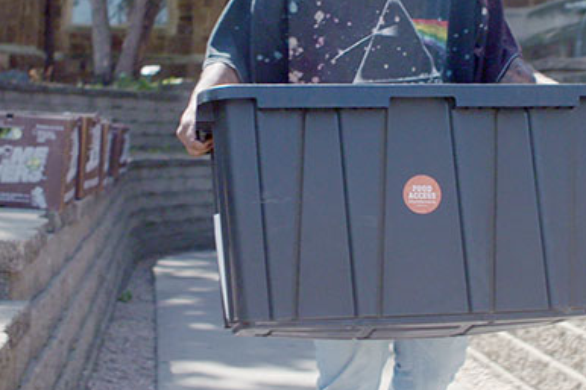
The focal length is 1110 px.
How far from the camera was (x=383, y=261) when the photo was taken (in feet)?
7.54

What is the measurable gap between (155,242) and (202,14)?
51.0 feet

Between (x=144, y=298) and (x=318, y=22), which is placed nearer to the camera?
(x=318, y=22)

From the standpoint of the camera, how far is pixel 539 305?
2.39 meters

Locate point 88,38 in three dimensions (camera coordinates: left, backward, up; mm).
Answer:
(4789, -26159, 3674)

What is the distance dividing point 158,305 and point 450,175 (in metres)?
5.89

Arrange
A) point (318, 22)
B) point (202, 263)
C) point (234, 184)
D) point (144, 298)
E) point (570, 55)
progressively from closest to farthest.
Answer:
point (234, 184) → point (318, 22) → point (144, 298) → point (202, 263) → point (570, 55)

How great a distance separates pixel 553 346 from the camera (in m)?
5.02

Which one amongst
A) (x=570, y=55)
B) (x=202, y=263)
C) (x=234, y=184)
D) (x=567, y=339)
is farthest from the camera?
(x=570, y=55)

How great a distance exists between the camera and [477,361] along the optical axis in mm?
5955

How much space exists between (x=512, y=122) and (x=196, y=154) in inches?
28.6

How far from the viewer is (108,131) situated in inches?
286

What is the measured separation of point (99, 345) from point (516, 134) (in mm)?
4380

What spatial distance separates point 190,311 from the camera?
7.75m

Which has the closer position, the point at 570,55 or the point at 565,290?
the point at 565,290

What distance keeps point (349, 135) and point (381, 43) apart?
0.51 meters

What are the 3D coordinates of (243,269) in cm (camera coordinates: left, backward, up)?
(10, -228, -15)

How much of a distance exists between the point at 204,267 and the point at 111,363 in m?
4.43

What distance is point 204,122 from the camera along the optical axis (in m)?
2.39

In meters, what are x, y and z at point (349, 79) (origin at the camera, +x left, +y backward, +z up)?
(-0.14, -2.73, 0.28)

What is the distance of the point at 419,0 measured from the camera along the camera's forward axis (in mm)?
2761

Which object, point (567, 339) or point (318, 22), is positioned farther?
point (567, 339)

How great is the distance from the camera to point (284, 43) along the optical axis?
2830 mm
